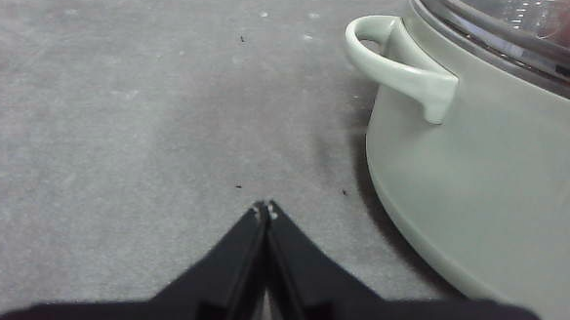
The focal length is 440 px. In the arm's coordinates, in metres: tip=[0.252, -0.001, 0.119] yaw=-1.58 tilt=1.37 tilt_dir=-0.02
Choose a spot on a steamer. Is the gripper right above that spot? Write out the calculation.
Steamer: at (472, 156)
Spot straight below the gripper: below the image
Error right in the image ≈ 0.089 m
Error up in the image ≈ 0.057 m
Image right, in the arm's axes = (cos(yaw), sin(yaw)) = (cos(-1.58), sin(-1.58)) = (-0.009, -1.000)
Image up, in the arm's axes = (-sin(yaw), cos(yaw)) = (1.000, -0.009)
Move = error right · image right + error up · image up = 0.089 · (-0.009, -1.000) + 0.057 · (1.000, -0.009) = (0.056, -0.090) m
Goal = tip + move = (0.252, -0.001) + (0.056, -0.090) = (0.308, -0.091) m
Distance to move = √(0.056² + (-0.090)²) = 0.106 m
Lined up (within 0.02 m)? 0.106 ≥ 0.02, so no
